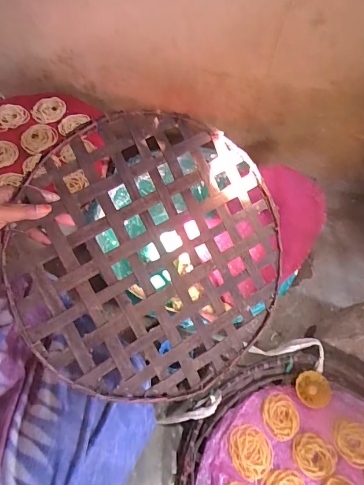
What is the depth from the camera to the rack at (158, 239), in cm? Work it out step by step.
Opposite edges: (142, 113), (142, 401)
Real span parallel to the image plane ≈ 39.1 cm
Span in pixels = 401 - 113 = 288 px
Focal length ≈ 380 px
Depth = focal length × real span / span in pixels = 380 × 39.1 / 288 = 51.6 cm
